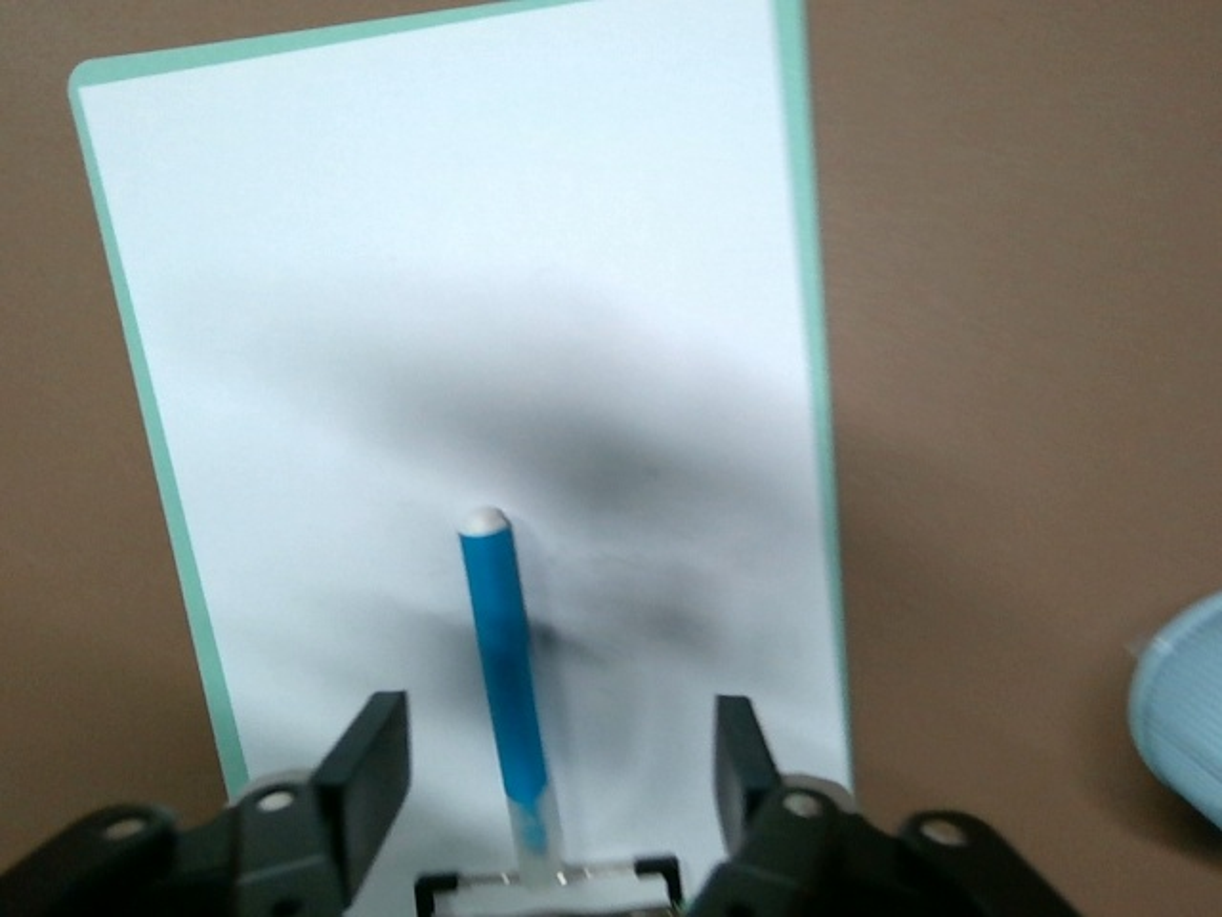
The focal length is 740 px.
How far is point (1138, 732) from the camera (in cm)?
24.6
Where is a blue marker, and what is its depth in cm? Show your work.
Location: (503, 635)
Endpoints: (489, 700), (534, 692)
Span in the image = sqrt((534 - 489)^2 + (700 - 692)^2) = 46 px
Real span ≈ 1.5 cm
Distance from the camera = focal length * real span / span in the image = 740 * 1.5 / 46 = 24.1 cm
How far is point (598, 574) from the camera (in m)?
0.25
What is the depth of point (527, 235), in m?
0.23
